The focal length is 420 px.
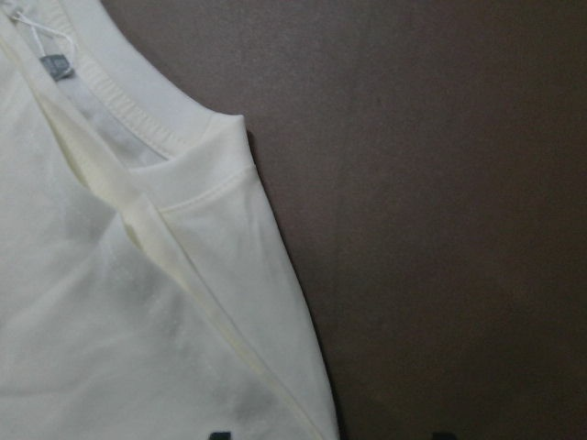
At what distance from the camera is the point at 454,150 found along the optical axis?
0.537ft

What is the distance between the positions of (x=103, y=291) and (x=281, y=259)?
7.6 centimetres

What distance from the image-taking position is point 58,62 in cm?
19.9

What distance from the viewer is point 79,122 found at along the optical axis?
0.190 m

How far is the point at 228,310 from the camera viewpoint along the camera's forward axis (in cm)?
16.4

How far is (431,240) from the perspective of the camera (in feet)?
0.523

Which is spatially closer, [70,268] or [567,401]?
[567,401]

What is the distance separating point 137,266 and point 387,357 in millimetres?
104

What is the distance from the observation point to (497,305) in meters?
0.152

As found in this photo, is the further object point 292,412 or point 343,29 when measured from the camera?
point 343,29

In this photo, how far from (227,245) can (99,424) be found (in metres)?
0.086

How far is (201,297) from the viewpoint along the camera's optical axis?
0.166 m

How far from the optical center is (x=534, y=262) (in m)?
0.152

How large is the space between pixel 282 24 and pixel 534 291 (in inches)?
5.81

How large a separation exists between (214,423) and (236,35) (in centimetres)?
16.1

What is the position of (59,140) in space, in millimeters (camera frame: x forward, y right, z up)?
(190, -105, 35)

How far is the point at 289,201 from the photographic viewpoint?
171mm

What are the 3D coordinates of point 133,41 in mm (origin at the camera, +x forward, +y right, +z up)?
(198, -75, 83)

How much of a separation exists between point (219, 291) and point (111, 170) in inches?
2.84

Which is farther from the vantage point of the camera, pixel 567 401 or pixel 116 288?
pixel 116 288

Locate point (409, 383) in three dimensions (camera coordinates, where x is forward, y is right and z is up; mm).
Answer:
(152, 41, -59)
